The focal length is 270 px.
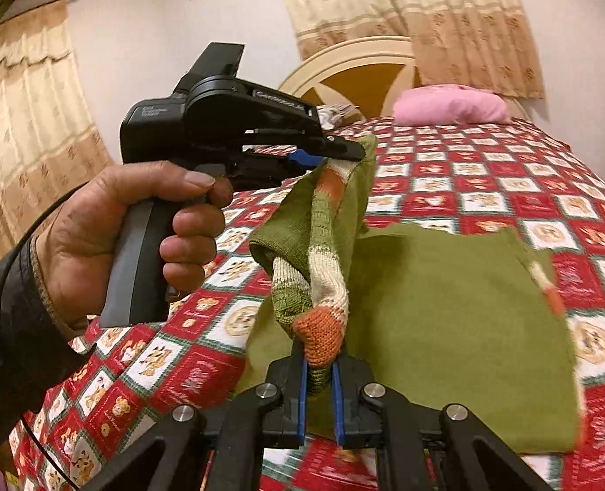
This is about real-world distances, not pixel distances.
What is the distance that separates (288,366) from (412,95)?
1385mm

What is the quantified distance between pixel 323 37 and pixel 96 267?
6.198 ft

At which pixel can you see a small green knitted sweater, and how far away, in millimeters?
[453, 316], 186 millimeters

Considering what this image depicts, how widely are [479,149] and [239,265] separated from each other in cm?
65.3

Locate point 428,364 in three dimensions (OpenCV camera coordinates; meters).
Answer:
(0.088, 0.083, 0.161)

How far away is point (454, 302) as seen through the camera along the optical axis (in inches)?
7.74

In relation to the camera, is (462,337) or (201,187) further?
(462,337)

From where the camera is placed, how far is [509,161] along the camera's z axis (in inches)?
17.93

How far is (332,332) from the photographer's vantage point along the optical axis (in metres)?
0.100

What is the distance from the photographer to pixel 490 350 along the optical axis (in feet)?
0.483

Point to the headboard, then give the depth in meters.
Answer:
(357,75), 1.437 meters

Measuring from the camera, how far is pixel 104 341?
1.062 ft

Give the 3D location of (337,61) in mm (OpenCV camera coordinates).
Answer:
(207, -1198, 1433)

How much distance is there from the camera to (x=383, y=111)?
1.501 m

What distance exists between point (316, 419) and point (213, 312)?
0.206 m

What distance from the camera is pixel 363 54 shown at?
133.5 centimetres

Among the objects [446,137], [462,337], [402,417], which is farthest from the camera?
[446,137]

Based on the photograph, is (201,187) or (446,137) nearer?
(201,187)

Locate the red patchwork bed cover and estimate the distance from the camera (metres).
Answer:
(532, 176), 0.369 metres

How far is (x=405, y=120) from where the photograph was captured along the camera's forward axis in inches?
40.67
